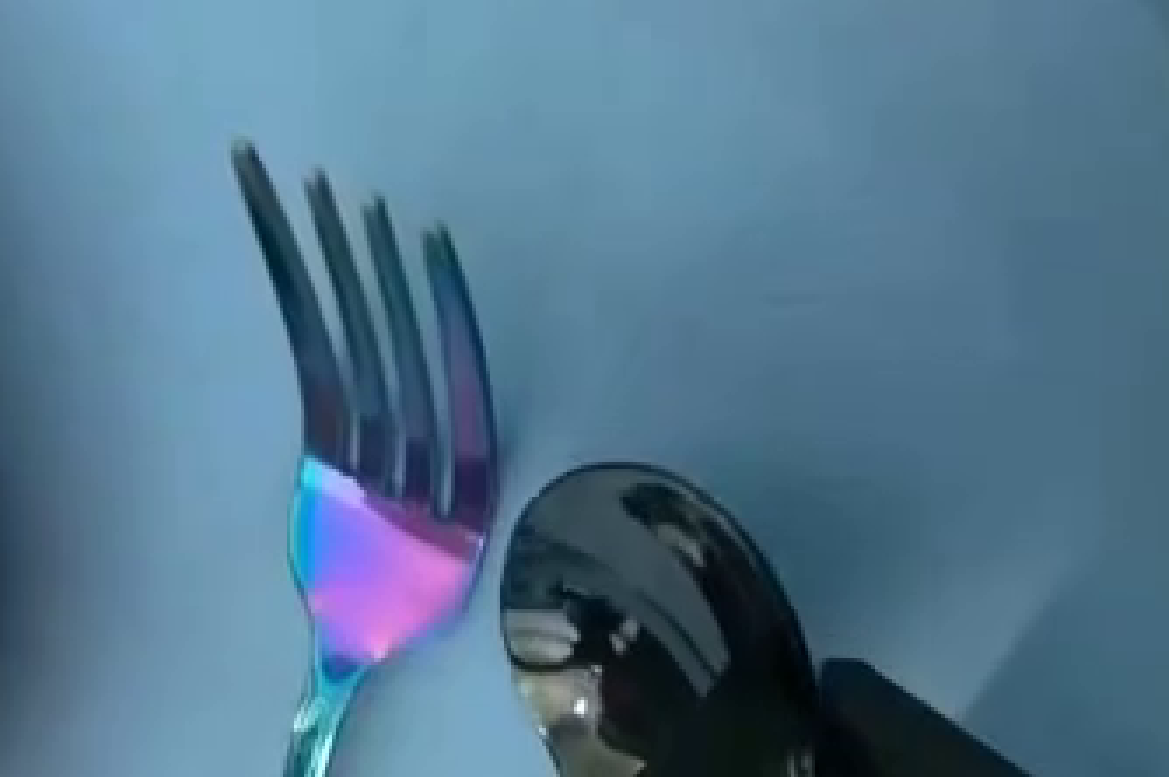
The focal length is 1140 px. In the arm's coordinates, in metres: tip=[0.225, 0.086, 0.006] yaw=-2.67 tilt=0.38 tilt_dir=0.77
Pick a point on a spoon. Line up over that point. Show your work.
Spoon: at (638, 631)
Spot straight below the gripper: (844, 645)
Error right in the picture ≈ -0.020 m
Error up in the picture ≈ 0.002 m
Picture right, in the arm's axes = (cos(yaw), sin(yaw)) = (cos(-2.67), sin(-2.67)) = (-0.891, -0.454)
Picture up, in the arm's axes = (-sin(yaw), cos(yaw)) = (0.454, -0.891)
Move = error right × picture right + error up × picture up = -0.020 × (-0.891, -0.454) + 0.002 × (0.454, -0.891) = (0.019, 0.007) m
Goal = tip + move = (0.225, 0.086) + (0.019, 0.007) = (0.244, 0.093) m
Distance to move = √(0.019² + 0.007²) = 0.02025 m
Lined up before the move (within 0.02 m)? 0.02025 ≥ 0.02, so no
